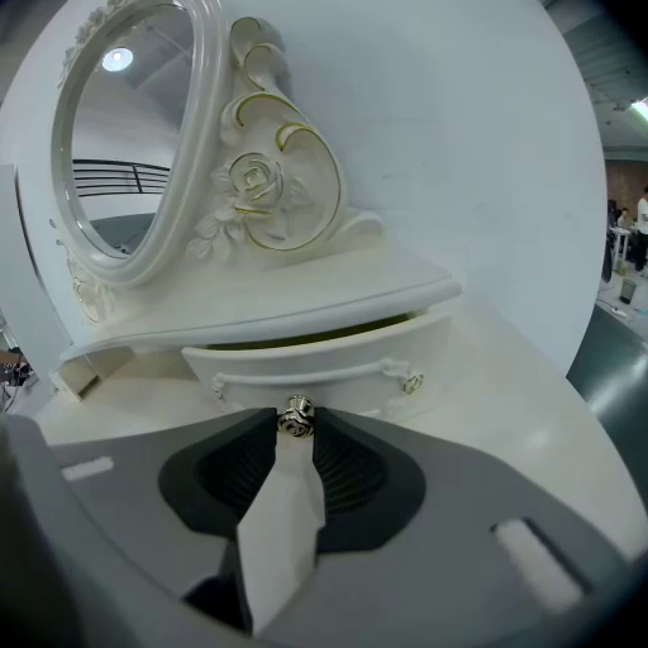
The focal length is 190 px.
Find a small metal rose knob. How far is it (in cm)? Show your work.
Position in the image: (295, 422)
Edge pixels: (295, 396), (295, 436)
Size in the image = 436 − 396 = 40 px
Physical size ≈ 2.0 cm
Depth = focal length × physical size ÷ size in the image = 190 × 2.0 ÷ 40 = 9.5 cm
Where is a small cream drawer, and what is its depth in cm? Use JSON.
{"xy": [382, 372], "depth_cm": 8.8}
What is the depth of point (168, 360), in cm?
30.2
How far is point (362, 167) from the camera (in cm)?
16.5
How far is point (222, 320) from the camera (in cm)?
11.0
